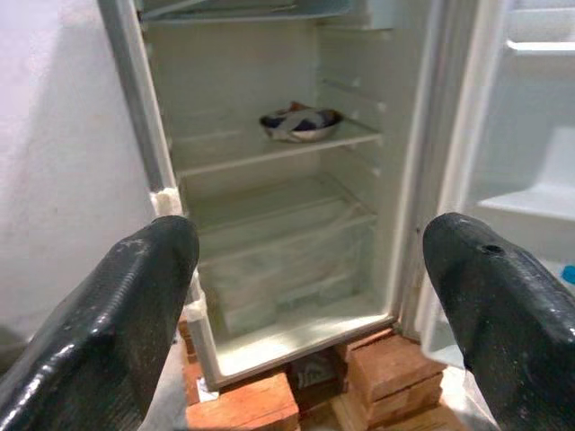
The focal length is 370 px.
A straight line from the spot at 381,310 to the dish at 301,123 would be 46.1 cm long.
The real-world distance between the spot at 358,215 and the spot at 468,246 is approximately 70.5 cm.
distance from the spot at 442,271 to the spot at 31,118 is roughly 91.5 cm
Given the dish at 301,123 and the spot at 358,215, the farther one from the lens is the spot at 358,215.
The depth of the spot at 442,271 is 9.2 cm.
